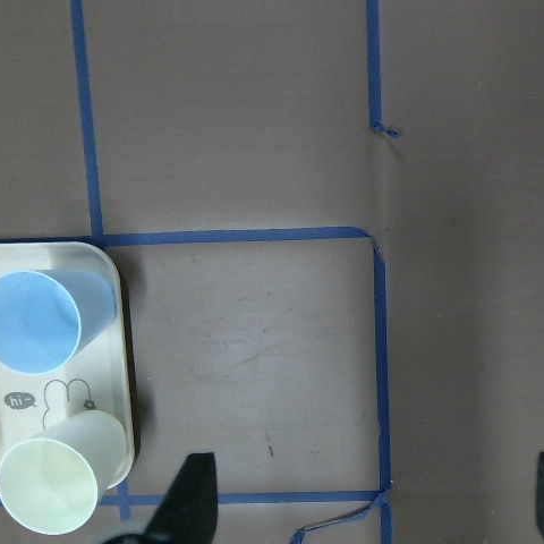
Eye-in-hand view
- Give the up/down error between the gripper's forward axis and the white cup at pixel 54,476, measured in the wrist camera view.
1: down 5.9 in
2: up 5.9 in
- 1
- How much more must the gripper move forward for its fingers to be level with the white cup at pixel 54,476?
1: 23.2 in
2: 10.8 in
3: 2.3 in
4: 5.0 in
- 2
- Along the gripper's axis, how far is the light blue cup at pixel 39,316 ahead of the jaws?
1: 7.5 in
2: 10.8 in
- 2
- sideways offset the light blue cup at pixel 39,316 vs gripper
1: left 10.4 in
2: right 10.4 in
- 1
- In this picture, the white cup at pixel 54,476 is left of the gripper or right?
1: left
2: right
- 1
